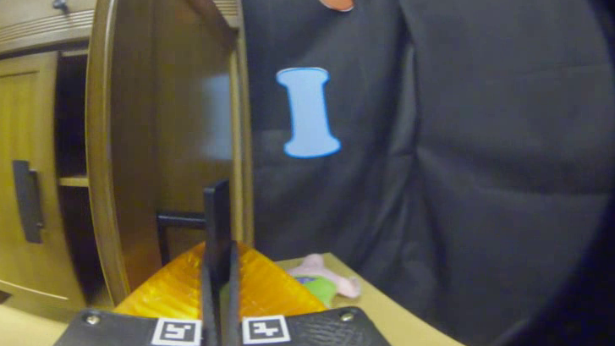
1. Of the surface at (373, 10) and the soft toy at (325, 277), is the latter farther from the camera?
No
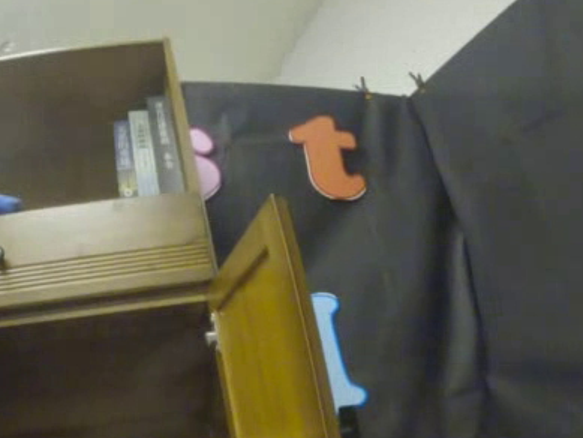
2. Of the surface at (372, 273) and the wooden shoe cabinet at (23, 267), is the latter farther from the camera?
No
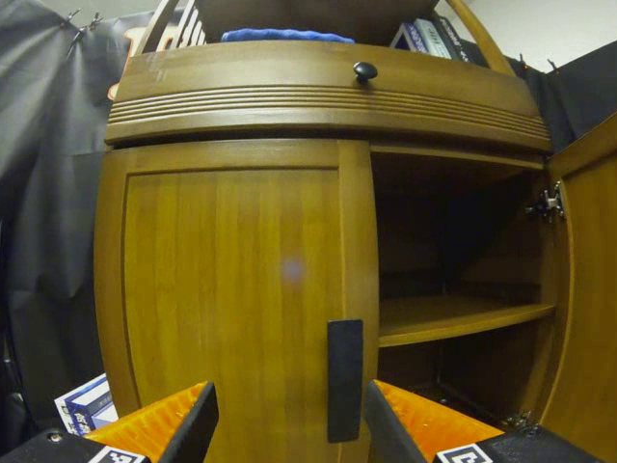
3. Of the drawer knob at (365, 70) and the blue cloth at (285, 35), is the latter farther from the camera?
Yes
